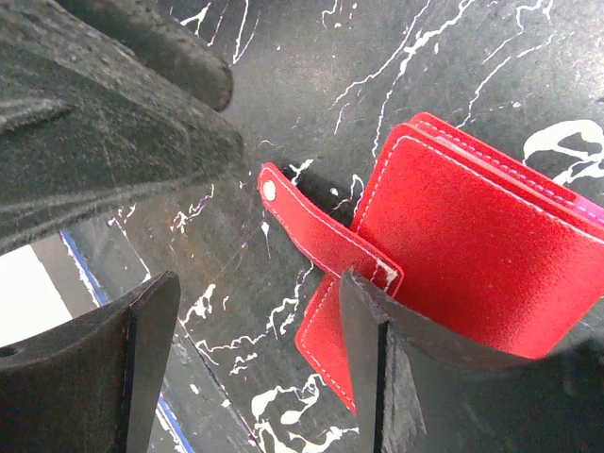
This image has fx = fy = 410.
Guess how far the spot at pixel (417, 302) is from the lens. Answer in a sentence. Seen from the camera, the spot at pixel (417, 302) lies at a depth of 5.4 in.
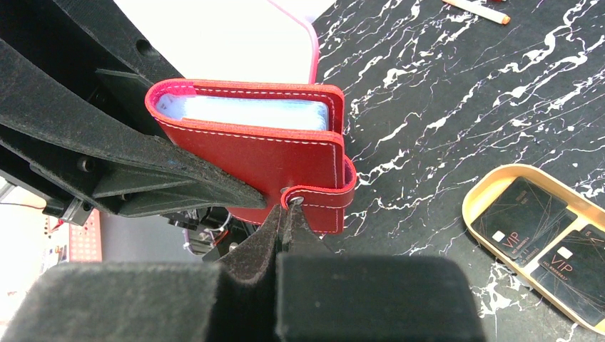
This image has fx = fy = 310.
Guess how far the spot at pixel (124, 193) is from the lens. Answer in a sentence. Seen from the camera, the spot at pixel (124, 193) lies at a depth of 5.6 in.
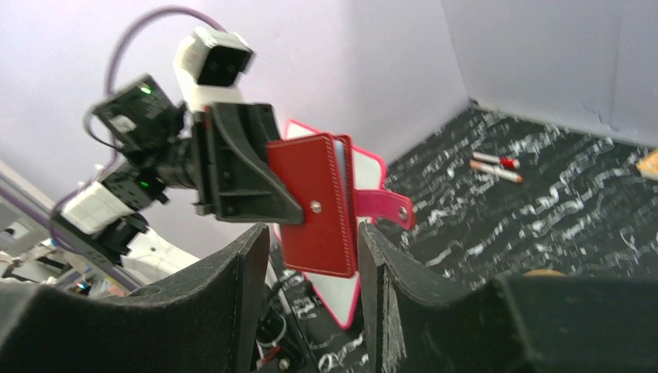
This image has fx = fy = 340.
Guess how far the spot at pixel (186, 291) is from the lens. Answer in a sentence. Seen from the camera, the spot at pixel (186, 291) lies at a depth of 2.9 in.
